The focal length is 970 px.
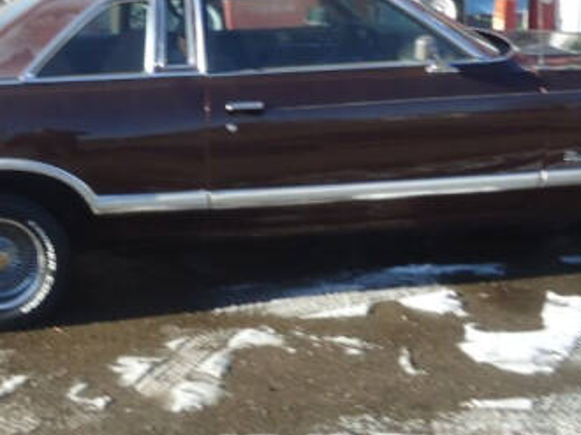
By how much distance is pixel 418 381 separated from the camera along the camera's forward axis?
3878 millimetres

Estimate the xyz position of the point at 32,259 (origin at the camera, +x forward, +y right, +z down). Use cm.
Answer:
(434, -117, 19)

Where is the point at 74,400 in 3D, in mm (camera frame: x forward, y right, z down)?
(3742, -836, 706)

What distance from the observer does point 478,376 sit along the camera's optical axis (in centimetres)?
392

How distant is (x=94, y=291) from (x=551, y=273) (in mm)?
2301

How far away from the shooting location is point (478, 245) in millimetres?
5406

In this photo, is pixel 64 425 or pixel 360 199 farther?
pixel 360 199

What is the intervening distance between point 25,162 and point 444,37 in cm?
200

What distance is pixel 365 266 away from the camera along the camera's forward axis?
506cm

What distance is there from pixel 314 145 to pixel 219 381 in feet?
3.78

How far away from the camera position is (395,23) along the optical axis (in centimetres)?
454

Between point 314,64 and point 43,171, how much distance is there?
1.33m

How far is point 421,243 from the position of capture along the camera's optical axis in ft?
17.8

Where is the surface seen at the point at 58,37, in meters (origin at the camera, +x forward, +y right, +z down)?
(4.22, -1.03, -0.80)

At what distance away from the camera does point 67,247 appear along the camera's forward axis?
4321 mm

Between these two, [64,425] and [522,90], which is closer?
[64,425]

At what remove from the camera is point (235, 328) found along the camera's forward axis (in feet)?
14.3

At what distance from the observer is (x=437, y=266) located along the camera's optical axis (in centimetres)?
507

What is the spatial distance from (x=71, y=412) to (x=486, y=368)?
1645 millimetres

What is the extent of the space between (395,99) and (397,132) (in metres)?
0.15
